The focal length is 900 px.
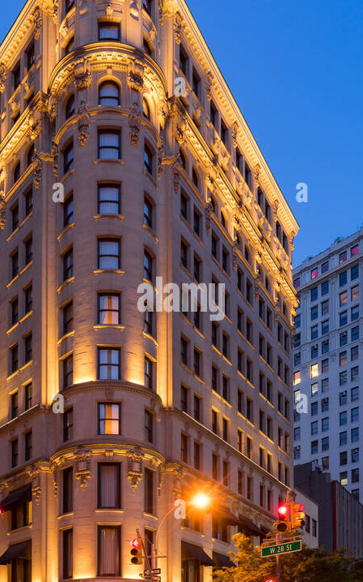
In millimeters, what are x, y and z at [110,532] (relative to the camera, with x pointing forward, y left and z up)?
(46853, 3705, -12638)

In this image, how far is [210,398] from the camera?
61.5 metres

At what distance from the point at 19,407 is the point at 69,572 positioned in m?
12.7

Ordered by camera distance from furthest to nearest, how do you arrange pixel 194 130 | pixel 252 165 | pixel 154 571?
pixel 252 165 → pixel 194 130 → pixel 154 571

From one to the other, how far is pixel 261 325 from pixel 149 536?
105 ft

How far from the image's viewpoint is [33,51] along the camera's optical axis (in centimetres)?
6278

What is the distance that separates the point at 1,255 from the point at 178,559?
24397 mm

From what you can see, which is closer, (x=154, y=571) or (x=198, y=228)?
(x=154, y=571)

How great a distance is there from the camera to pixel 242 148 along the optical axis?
77.6 m

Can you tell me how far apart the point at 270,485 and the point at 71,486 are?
3132cm

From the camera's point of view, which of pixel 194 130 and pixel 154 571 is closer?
pixel 154 571

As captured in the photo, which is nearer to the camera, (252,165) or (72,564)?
(72,564)

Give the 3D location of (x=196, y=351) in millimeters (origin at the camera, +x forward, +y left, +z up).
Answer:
(59810, -966, -4043)

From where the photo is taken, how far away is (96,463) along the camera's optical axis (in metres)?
47.5

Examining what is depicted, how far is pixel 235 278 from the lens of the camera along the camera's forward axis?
2801 inches

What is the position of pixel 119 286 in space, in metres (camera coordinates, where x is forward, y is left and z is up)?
(50.33, 3.43, 0.26)

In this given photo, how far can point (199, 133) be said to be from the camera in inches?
2504

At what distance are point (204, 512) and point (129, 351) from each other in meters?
14.3

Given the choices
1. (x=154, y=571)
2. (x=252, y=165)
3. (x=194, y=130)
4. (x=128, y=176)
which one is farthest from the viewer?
(x=252, y=165)

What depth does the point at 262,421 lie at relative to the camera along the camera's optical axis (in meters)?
76.5

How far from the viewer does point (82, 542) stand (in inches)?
1823

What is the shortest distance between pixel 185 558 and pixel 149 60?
99.0ft

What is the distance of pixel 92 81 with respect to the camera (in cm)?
5394
